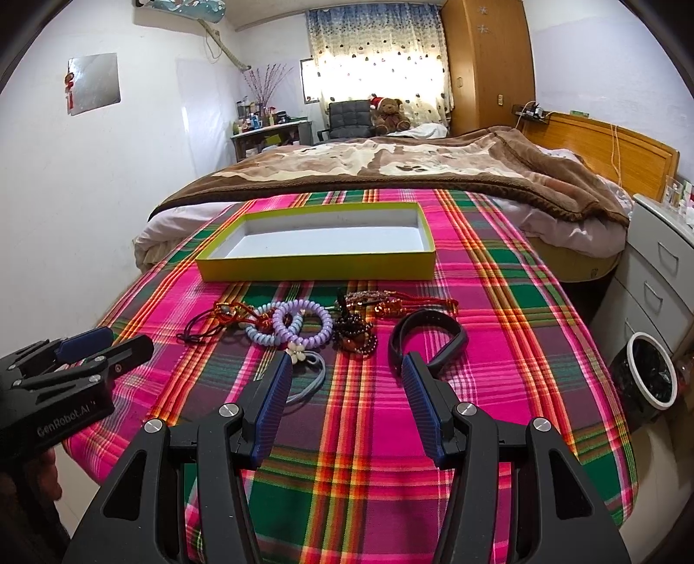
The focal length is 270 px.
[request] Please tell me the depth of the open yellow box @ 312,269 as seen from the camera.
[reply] 27.5 centimetres
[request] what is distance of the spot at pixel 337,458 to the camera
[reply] 13.5 centimetres
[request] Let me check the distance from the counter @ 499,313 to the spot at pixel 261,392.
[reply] 21.9 centimetres
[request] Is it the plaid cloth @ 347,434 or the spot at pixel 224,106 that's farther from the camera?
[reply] The spot at pixel 224,106
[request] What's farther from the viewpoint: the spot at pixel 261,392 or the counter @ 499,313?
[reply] The counter @ 499,313
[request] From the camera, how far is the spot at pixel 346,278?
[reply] 27.7 centimetres
